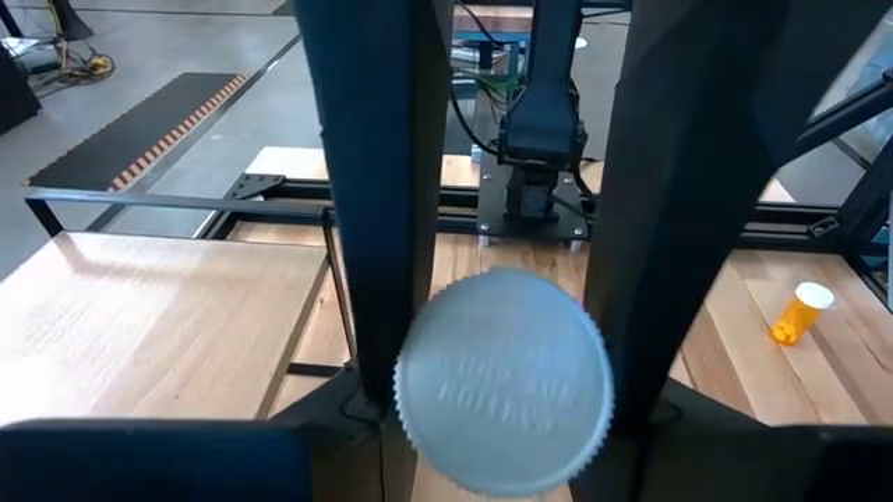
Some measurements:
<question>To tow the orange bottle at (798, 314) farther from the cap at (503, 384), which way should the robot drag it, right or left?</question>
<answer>right</answer>
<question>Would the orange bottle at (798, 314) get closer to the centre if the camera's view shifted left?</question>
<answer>no</answer>
